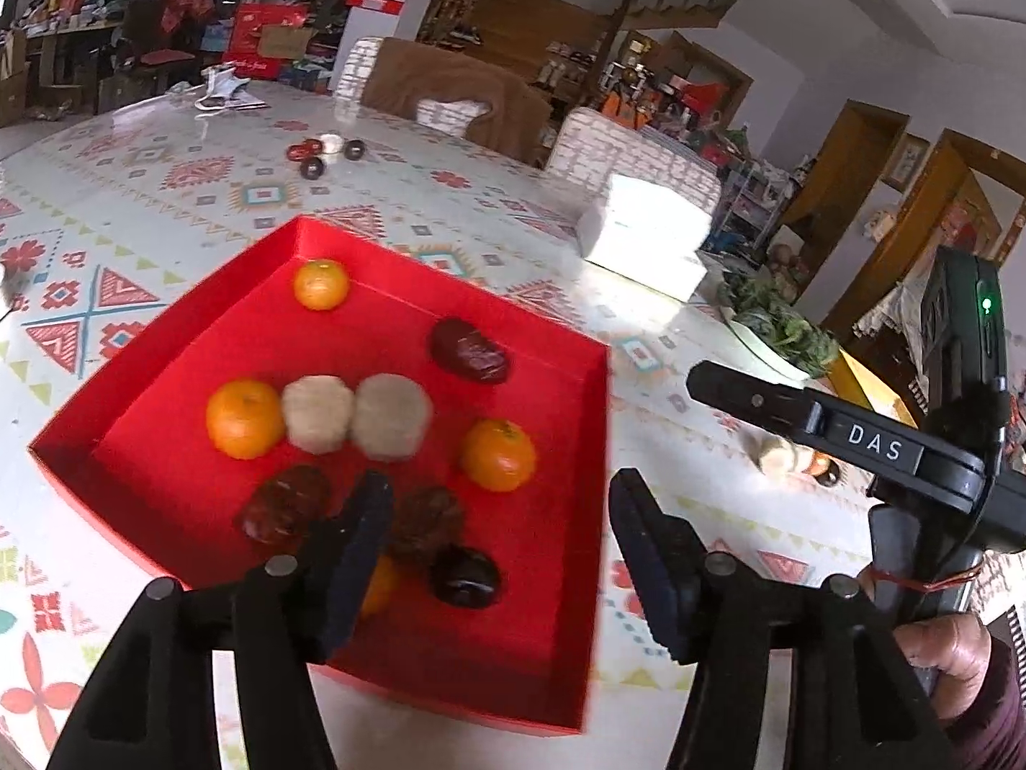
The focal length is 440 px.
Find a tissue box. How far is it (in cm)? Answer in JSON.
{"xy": [641, 234], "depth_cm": 44.7}
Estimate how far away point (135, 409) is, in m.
0.158
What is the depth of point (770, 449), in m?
0.307
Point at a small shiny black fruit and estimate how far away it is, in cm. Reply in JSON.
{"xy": [466, 579], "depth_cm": 15.2}
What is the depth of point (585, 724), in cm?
11.1
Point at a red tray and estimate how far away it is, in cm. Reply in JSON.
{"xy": [126, 452], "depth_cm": 14.2}
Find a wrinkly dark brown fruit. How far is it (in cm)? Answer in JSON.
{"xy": [458, 345], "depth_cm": 24.2}
